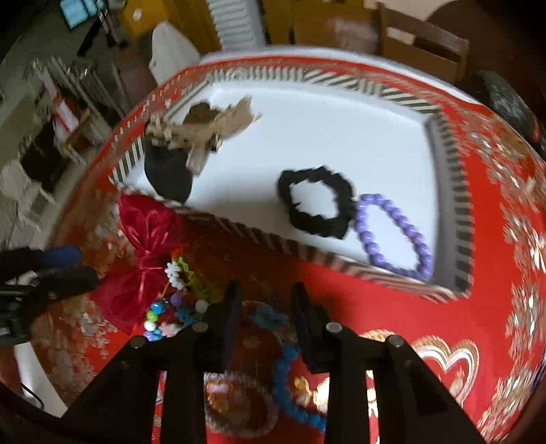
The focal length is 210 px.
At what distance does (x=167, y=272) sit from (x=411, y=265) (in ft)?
0.594

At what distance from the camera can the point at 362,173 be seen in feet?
0.534

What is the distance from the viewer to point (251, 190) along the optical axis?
0.569 feet

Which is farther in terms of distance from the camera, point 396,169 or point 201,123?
point 201,123

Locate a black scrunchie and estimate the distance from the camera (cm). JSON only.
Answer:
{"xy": [316, 202], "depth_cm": 15.9}

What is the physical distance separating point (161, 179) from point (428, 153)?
0.872 ft

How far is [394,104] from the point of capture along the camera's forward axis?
18.3 centimetres

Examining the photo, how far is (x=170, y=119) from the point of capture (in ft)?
0.717

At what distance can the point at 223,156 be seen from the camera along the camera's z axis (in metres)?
0.196

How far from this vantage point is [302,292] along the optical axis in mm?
108

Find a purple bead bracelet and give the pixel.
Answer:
(392, 236)

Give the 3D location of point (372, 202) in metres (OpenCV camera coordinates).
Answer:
(0.085, -0.025, 0.147)

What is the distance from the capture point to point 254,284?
142mm

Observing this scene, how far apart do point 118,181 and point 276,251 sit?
167 mm

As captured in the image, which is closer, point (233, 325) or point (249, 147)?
point (233, 325)

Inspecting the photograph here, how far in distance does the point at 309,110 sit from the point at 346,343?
0.235 meters

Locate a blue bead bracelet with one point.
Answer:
(290, 386)

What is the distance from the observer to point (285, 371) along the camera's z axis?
109 millimetres

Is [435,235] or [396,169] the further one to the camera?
[396,169]

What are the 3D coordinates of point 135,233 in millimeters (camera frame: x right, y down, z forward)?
(-93, 0, 132)
